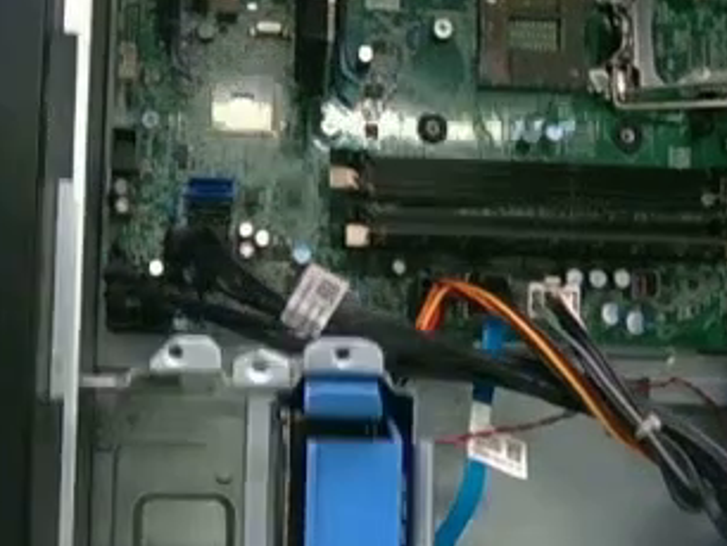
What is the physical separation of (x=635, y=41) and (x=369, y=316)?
6.52 inches

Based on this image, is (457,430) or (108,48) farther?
(108,48)

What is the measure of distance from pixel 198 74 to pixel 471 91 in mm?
103

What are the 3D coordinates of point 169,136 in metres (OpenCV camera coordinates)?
(-0.072, -0.050, 0.350)

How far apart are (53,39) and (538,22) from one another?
22.4cm

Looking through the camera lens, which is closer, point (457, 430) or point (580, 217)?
point (457, 430)

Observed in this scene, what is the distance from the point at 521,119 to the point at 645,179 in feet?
0.167

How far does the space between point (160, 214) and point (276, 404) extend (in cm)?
15.7

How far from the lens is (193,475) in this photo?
1.142 feet

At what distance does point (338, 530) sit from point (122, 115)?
0.675 ft

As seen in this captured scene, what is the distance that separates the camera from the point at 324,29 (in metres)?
0.293

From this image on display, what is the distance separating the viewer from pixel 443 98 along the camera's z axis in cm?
36.4

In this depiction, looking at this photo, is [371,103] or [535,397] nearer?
[535,397]

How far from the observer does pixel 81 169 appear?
195mm

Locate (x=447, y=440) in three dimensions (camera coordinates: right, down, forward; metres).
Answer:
(0.027, 0.053, 0.298)

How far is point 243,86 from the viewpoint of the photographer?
14.01 inches

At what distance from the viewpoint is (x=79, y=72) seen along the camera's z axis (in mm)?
198

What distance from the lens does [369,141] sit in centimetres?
35.8

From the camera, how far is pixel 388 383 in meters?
0.208

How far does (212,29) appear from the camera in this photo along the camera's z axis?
1.167 ft

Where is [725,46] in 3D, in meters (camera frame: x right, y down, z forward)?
(0.139, -0.087, 0.376)
